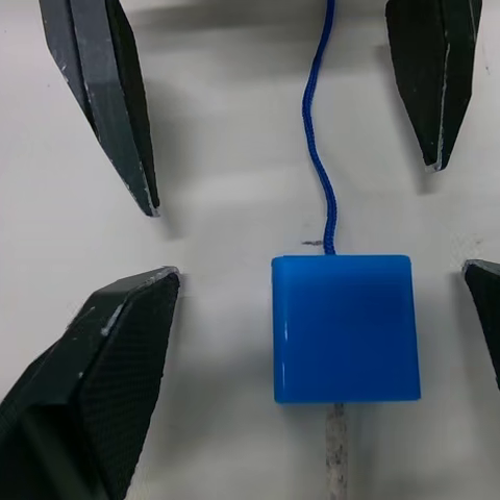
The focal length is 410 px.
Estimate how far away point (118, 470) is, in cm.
6.8
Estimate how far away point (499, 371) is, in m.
0.091
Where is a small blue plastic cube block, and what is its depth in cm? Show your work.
Location: (344, 313)
Edges: (344, 256), (347, 401)
Apparent span = sqrt((347 - 344)**2 + (401 - 256)**2) = 145 px
True span ~ 2.9 cm
Depth = focal length * true span / apparent span = 410 * 2.9 / 145 = 8.2 cm
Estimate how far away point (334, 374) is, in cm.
8.0
